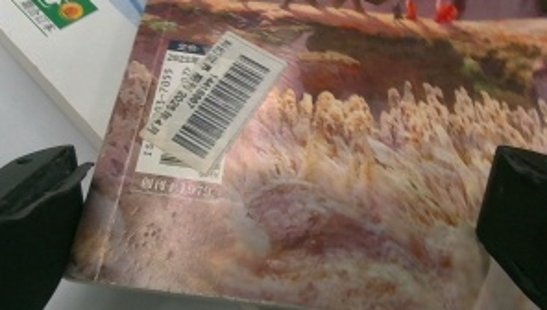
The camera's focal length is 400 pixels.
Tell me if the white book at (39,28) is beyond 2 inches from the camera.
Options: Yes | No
Yes
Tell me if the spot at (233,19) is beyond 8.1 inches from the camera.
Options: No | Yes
No
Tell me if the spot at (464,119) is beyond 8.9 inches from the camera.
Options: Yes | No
No
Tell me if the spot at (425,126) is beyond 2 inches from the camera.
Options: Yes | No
Yes
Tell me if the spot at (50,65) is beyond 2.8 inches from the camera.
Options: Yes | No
Yes
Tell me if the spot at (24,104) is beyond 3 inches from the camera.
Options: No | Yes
Yes
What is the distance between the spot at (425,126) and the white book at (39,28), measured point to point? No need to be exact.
5 inches
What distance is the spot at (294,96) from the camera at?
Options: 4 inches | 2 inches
4 inches
